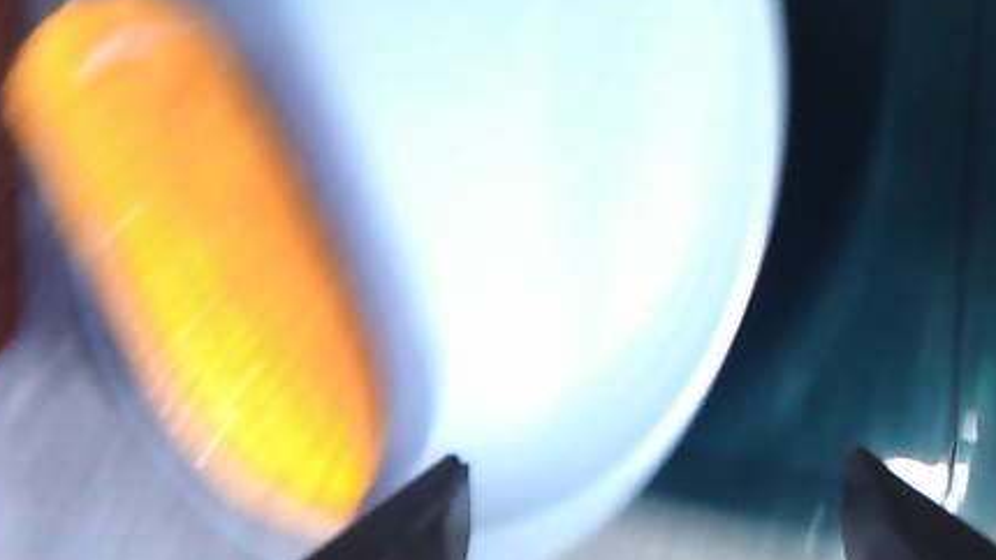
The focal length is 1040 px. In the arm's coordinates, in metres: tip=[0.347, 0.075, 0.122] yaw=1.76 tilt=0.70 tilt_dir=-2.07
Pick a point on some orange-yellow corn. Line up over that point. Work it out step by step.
Orange-yellow corn: pixel (154, 146)
Where the gripper would land: (906, 416)
Gap right in the image ~ -0.154 m
Gap up in the image ~ 0.053 m
Image right, in the arm's axes = (cos(yaw), sin(yaw)) = (cos(1.76), sin(1.76)) = (-0.188, 0.982)
Image up, in the arm's axes = (-sin(yaw), cos(yaw)) = (-0.982, -0.188)
Move = gap right * image right + gap up * image up = -0.154 * (-0.188, 0.982) + 0.053 * (-0.982, -0.188) = (-0.023, -0.161) m
Goal = tip + move = (0.347, 0.075) + (-0.023, -0.161) = (0.324, -0.086) m
Length of the move = sqrt((-0.023)**2 + (-0.161)**2) = 0.163 m
Lined up already (within 0.02 m)? 0.163 >= 0.02, so no
